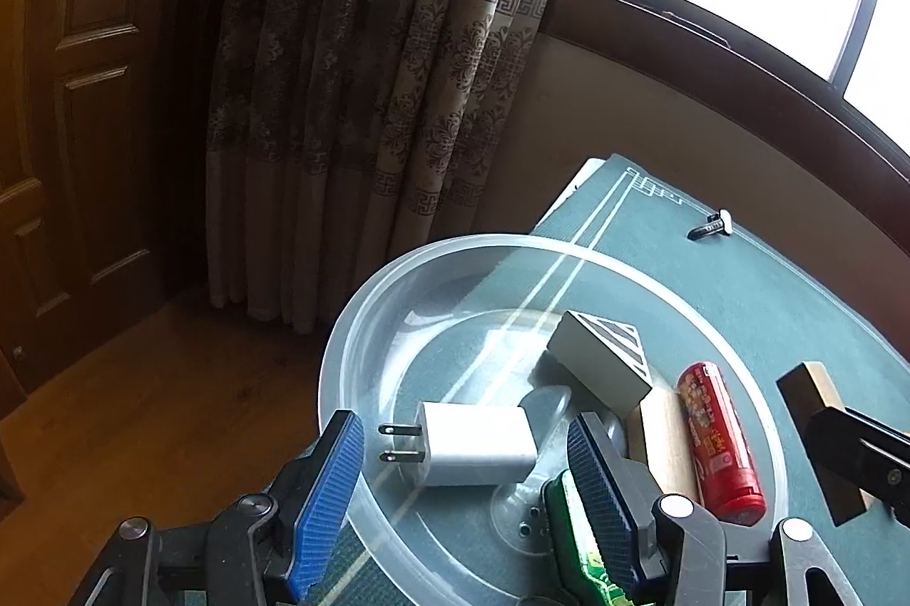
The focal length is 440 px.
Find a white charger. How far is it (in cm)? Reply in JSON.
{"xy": [455, 443], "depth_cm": 15.1}
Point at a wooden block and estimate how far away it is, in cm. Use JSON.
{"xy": [657, 430], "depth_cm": 18.9}
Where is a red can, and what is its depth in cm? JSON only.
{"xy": [724, 469], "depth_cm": 15.9}
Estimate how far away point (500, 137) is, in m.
0.791
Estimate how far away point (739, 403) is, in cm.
20.5
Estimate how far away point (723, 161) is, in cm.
63.2
